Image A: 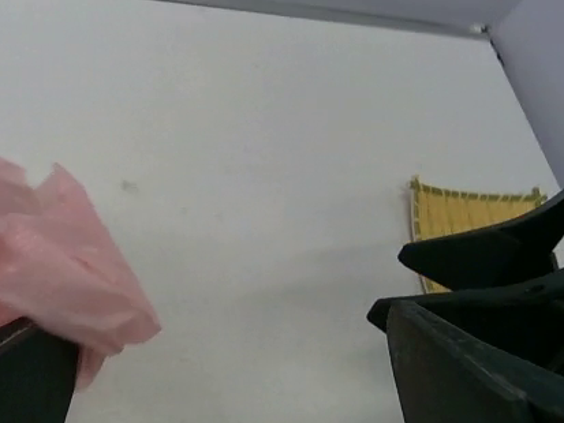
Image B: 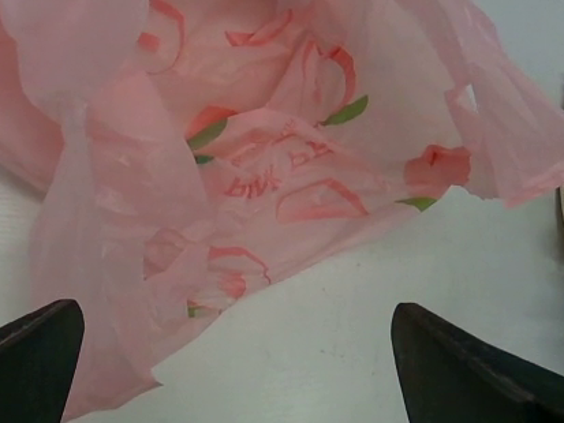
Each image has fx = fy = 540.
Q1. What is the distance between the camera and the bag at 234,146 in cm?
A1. Around 35 cm.

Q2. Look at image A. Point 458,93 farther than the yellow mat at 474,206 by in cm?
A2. Around 13 cm.

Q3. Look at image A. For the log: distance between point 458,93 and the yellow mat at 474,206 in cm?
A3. Around 23 cm.

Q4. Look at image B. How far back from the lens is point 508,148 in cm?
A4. Around 28 cm.

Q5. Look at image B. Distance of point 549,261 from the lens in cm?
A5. Around 57 cm.

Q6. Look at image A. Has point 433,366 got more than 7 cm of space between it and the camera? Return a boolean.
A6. True

